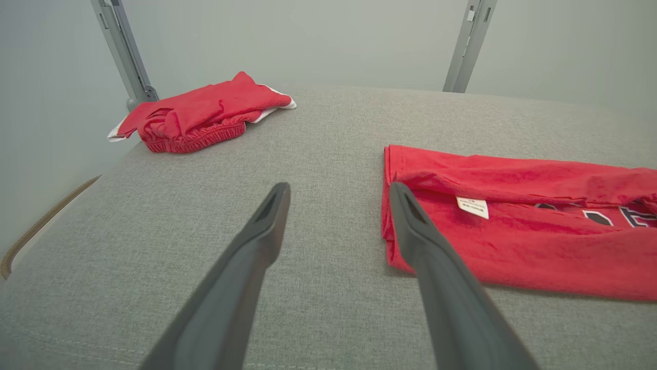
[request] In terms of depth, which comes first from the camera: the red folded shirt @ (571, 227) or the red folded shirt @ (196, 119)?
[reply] The red folded shirt @ (571, 227)
